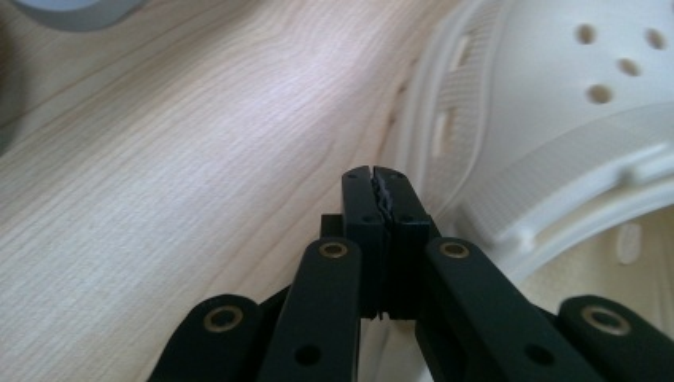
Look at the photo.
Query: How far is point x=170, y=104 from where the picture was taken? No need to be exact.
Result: about 0.13m
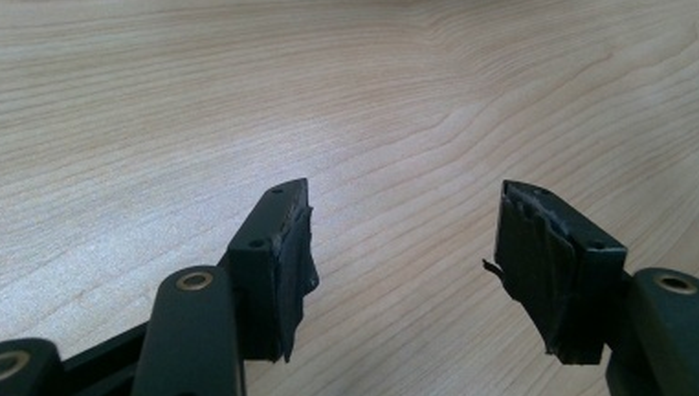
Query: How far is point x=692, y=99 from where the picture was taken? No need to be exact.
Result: about 0.28m
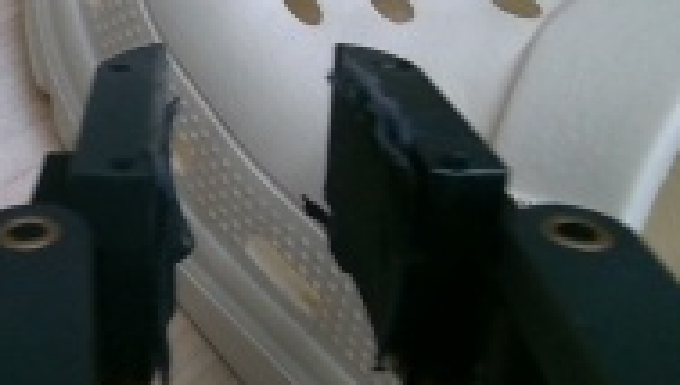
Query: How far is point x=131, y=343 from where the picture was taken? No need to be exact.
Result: about 0.08m
